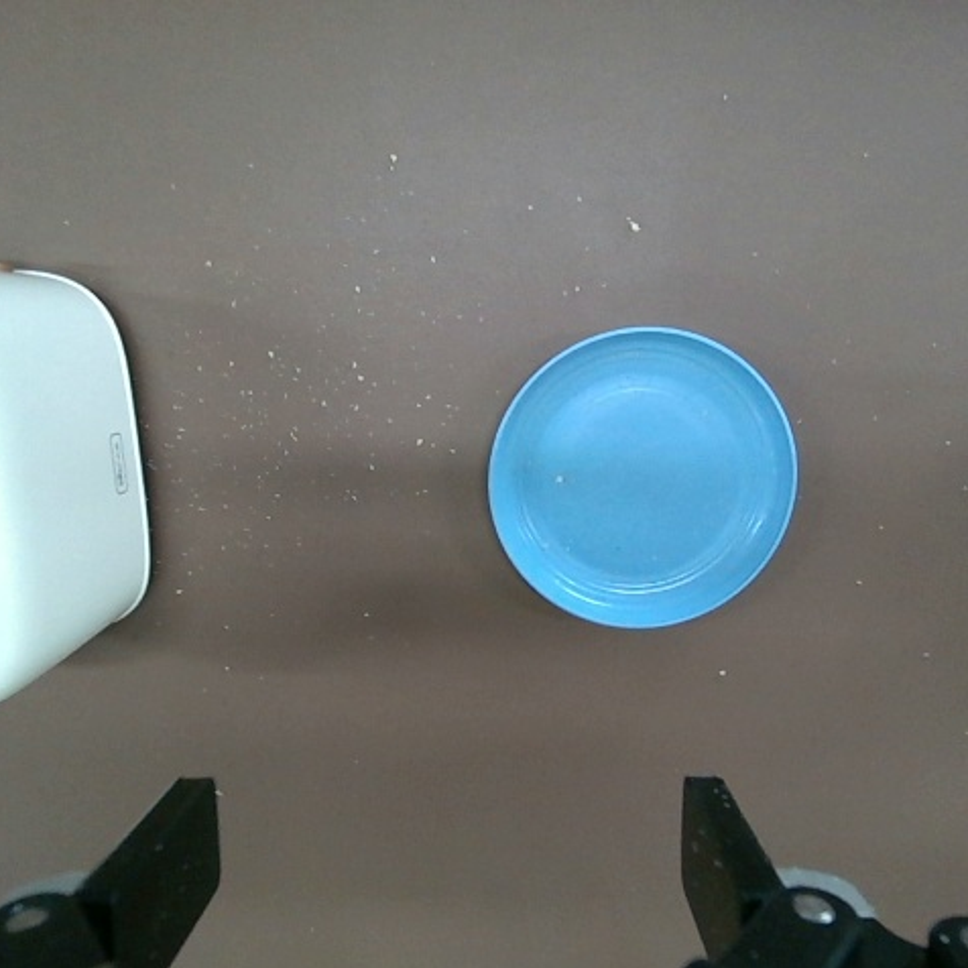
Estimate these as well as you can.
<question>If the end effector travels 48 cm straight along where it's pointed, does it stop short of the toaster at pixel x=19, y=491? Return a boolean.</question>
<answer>False</answer>
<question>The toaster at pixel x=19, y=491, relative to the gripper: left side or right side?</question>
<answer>Left.</answer>
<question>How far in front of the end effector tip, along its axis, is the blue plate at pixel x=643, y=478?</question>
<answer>36.5 cm.</answer>
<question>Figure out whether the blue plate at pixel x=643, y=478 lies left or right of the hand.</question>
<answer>Right.</answer>
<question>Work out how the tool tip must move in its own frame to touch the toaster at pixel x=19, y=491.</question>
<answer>Left by 22.6 cm, then up by 4.6 cm, then forward by 22.2 cm.</answer>
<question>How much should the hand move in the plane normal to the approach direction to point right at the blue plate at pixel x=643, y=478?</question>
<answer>Right by 10.3 cm, then up by 4.2 cm.</answer>
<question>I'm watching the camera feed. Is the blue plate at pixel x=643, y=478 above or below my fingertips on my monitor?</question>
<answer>Above.</answer>
